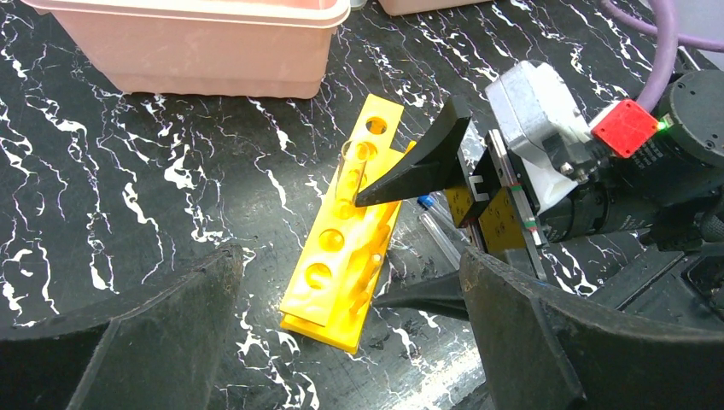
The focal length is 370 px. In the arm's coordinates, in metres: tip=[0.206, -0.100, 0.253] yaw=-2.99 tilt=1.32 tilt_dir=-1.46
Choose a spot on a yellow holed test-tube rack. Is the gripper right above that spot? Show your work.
Yellow holed test-tube rack: pixel (328, 296)
Where the gripper would land: (321, 313)
Gap right in the image ≈ 0.005 m
Gap up in the image ≈ 0.013 m
Image right, in the arm's axes = (cos(yaw), sin(yaw)) = (cos(-2.99), sin(-2.99)) = (-0.989, -0.151)
Image up, in the arm's axes = (-sin(yaw), cos(yaw)) = (0.151, -0.989)
Move = gap right * image right + gap up * image up = 0.005 * (-0.989, -0.151) + 0.013 * (0.151, -0.989) = (-0.003, -0.014) m
New position = tip + move = (0.206, -0.100) + (-0.003, -0.014) = (0.203, -0.114) m
Distance to move = sqrt((-0.003)^2 + (-0.014)^2) = 0.014 m
Lined up (within 0.02 m)? 0.014 < 0.02, so yes
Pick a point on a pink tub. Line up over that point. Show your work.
Pink tub: pixel (212, 47)
Where the gripper would land: (321, 313)
Gap right in the image ≈ -0.121 m
Gap up in the image ≈ 0.256 m
Image right, in the arm's axes = (cos(yaw), sin(yaw)) = (cos(-2.99), sin(-2.99)) = (-0.989, -0.151)
Image up, in the arm's axes = (-sin(yaw), cos(yaw)) = (0.151, -0.989)
Move = gap right * image right + gap up * image up = -0.121 * (-0.989, -0.151) + 0.256 * (0.151, -0.989) = (0.158, -0.235) m
New position = tip + move = (0.206, -0.100) + (0.158, -0.235) = (0.364, -0.335) m
Distance to move = sqrt(0.158^2 + (-0.235)^2) = 0.283 m
Already lined up (within 0.02 m)? 0.283 >= 0.02, so no
